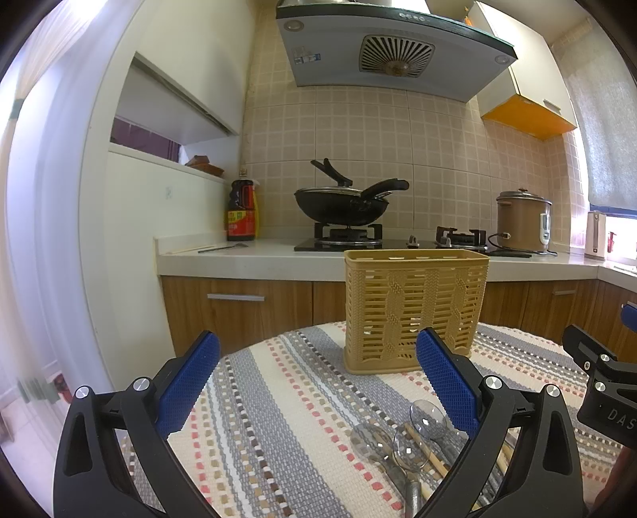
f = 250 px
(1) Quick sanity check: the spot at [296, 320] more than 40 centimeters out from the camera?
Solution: Yep.
